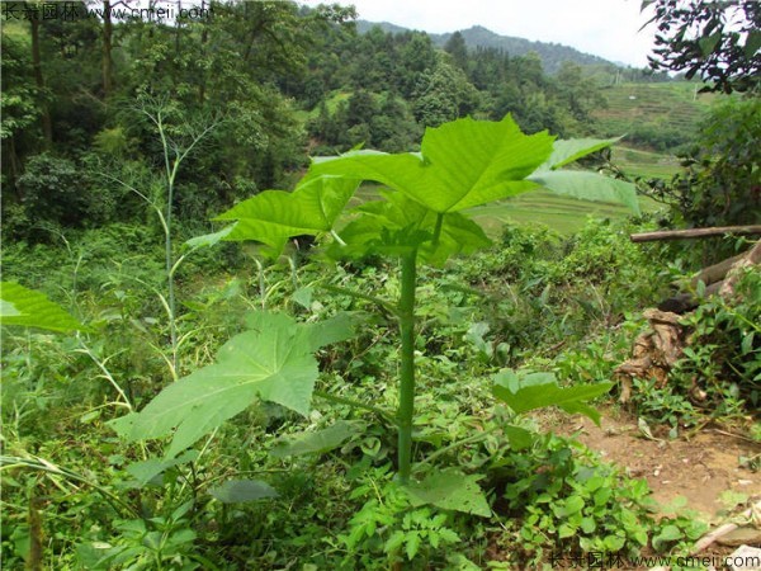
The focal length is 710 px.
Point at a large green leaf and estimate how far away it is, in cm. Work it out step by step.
Pixel: (452, 164)
Edges: (310, 174), (548, 156)
Span in pixels = sqrt((548 - 310)^2 + (174 - 156)^2) = 239 px
Physical span ≈ 38.0 cm
Depth = focal length * physical span / span in pixels = 710 * 38.0 / 239 = 112.9 cm
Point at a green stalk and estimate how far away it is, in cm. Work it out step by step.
Pixel: (407, 364)
Edges: (405, 481), (412, 250)
Span in pixels = sqrt((412 - 405)^2 + (481 - 250)^2) = 231 px
Physical span ≈ 45.3 cm
Depth = focal length * physical span / span in pixels = 710 * 45.3 / 231 = 139.2 cm
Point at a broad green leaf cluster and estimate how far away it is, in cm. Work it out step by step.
Pixel: (239, 381)
Edges: (130, 439), (345, 322)
Span in pixels = sqrt((345 - 130)^2 + (439 - 322)^2) = 245 px
Physical span ≈ 42.4 cm
Depth = focal length * physical span / span in pixels = 710 * 42.4 / 245 = 122.9 cm
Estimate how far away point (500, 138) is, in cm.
108.3
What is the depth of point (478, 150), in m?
1.09
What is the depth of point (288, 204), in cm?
129.4
